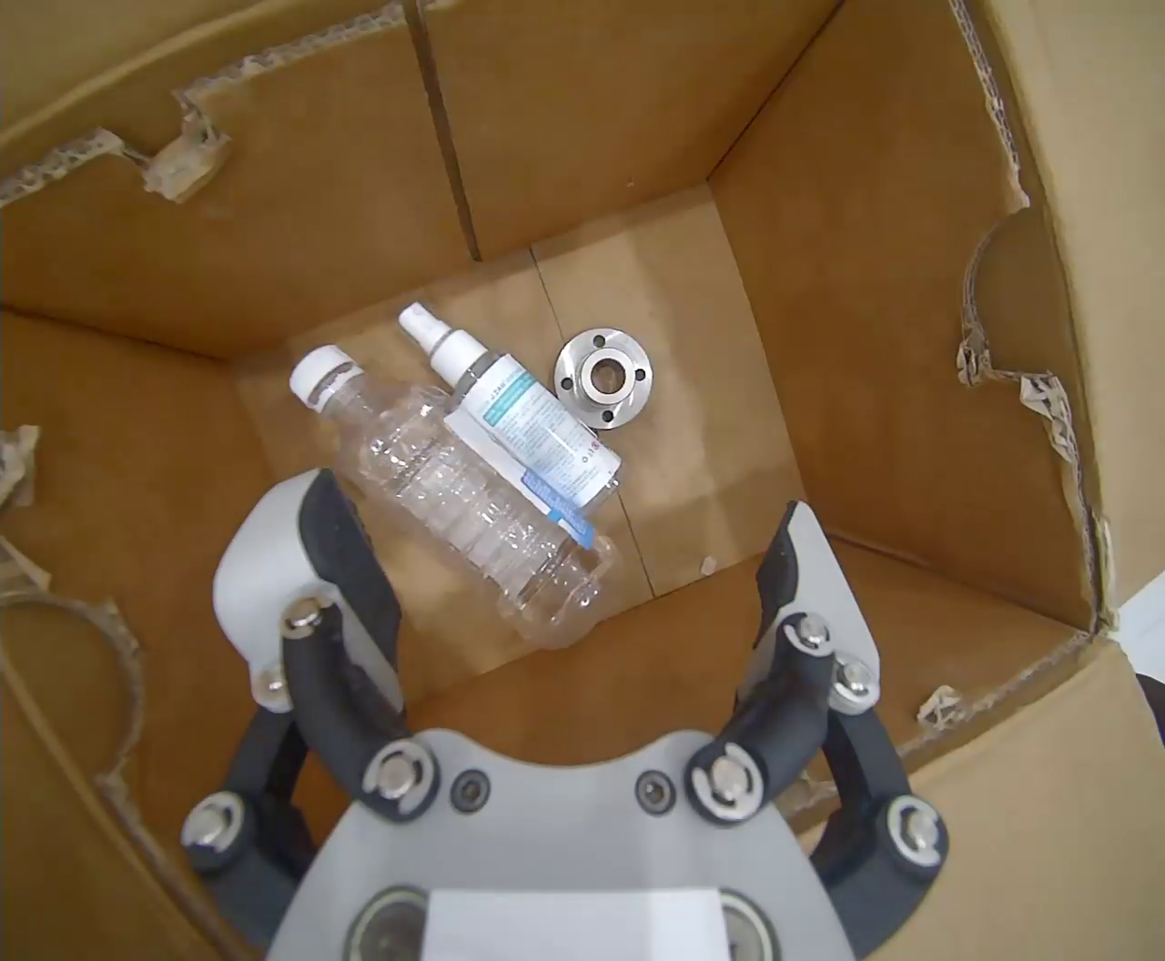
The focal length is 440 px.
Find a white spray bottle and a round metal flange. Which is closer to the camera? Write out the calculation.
White spray bottle: pixel (517, 420), depth: about 21.5 cm
Round metal flange: pixel (603, 377), depth: about 24.9 cm
Comparison: 21.5 < 24.9
Answer: white spray bottle
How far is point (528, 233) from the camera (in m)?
0.229
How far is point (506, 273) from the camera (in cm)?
24.2
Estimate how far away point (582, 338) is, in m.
0.242
